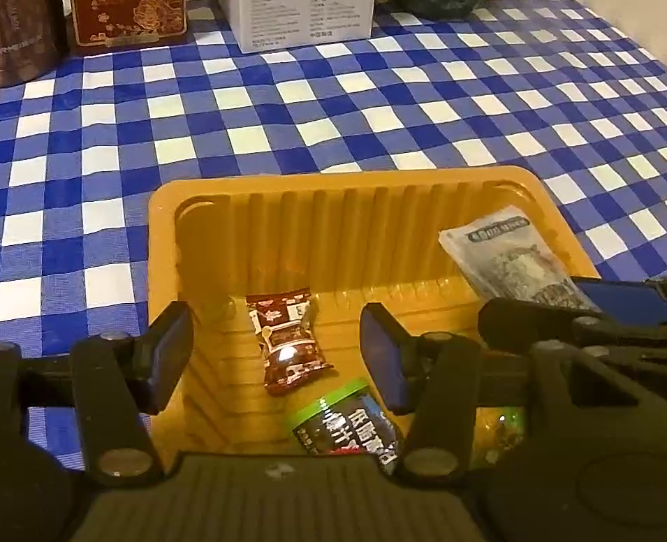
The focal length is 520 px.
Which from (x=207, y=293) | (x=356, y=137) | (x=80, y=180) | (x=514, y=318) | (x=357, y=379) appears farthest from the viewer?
(x=356, y=137)

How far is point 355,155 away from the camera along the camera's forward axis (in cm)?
37.3

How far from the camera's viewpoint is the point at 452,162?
378 millimetres

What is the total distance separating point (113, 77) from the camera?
1.314 feet

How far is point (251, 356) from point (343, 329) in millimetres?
52

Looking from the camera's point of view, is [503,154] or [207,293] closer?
[207,293]

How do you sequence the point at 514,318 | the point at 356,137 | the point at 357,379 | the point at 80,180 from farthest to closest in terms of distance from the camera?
the point at 356,137 → the point at 80,180 → the point at 357,379 → the point at 514,318

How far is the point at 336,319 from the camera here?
28.7 centimetres

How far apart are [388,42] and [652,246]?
0.32m

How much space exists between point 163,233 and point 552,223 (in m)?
0.20

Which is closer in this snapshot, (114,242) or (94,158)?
(114,242)

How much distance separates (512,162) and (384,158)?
106 mm

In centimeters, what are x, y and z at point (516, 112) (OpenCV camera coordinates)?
(16.8, -13.7, 43.5)

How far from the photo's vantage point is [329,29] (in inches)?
18.11

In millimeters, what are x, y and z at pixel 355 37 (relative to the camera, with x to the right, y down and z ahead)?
(25, -228, 477)

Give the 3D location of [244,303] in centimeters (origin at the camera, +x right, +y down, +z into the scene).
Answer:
(-4.8, 1.8, 28.3)

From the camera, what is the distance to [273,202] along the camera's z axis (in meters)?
0.25

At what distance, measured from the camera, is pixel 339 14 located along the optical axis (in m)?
0.45

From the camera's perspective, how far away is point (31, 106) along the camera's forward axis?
14.31 inches

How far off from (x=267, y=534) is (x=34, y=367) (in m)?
0.06

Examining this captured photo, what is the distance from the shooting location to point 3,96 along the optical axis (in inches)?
14.38

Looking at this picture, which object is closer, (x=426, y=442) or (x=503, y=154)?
(x=426, y=442)

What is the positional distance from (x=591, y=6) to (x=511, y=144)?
43.4 cm
